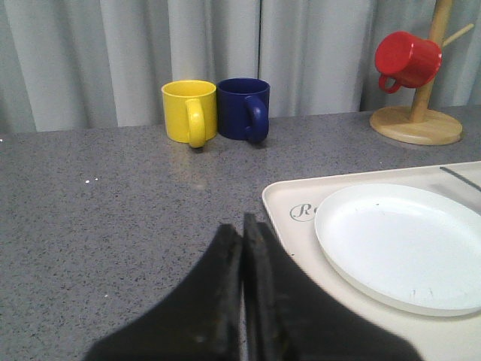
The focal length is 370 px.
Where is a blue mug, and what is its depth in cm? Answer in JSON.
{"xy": [243, 97], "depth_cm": 57.0}
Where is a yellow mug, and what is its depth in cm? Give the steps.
Pixel: (189, 99)
Edge pixels: (164, 114), (216, 113)
Size in pixels = √((216 − 164)² + (114 − 113)²) = 52 px
True size ≈ 8.2 cm
Distance = focal length × true size / size in pixels = 370 × 8.2 / 52 = 58.3 cm
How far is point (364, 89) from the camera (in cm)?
71.7
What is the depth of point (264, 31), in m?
0.62
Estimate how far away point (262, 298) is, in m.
0.08
